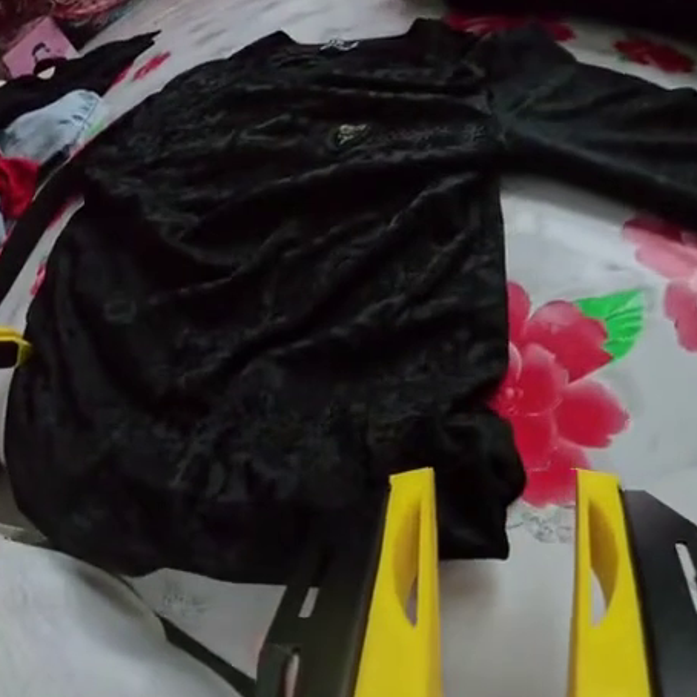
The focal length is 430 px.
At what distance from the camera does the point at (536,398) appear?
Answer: The point at (536,398) sits about 23.9 cm away.
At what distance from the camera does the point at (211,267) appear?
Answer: The point at (211,267) sits about 37.1 cm away.
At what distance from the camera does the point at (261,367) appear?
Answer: The point at (261,367) sits about 30.6 cm away.
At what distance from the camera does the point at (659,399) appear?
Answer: The point at (659,399) sits about 21.2 cm away.
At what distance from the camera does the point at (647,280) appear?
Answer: The point at (647,280) sits about 25.0 cm away.
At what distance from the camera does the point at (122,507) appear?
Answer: The point at (122,507) sits about 25.0 cm away.
